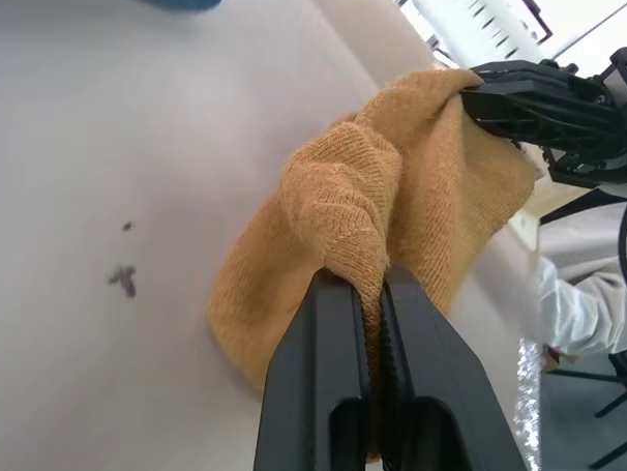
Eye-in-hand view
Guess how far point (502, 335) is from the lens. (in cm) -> I'd estimate 22.6 cm.
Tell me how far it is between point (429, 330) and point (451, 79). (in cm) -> About 13.2 cm.
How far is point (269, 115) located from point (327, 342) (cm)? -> Approximately 14.3 cm.
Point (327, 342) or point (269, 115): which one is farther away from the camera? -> It's point (269, 115).
